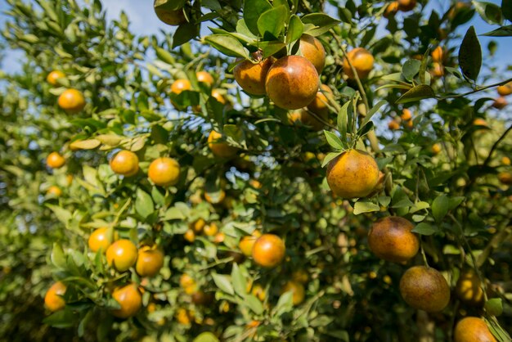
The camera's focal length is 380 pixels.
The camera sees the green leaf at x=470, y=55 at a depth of 48.9 cm.
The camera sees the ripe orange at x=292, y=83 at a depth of 43.8 cm.
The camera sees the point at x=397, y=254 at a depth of 57.5 cm.
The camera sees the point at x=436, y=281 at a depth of 60.2 cm.
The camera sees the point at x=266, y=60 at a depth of 49.9 cm.
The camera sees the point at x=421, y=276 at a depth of 61.3 cm.
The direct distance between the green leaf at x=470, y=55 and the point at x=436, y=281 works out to 34.2 cm.
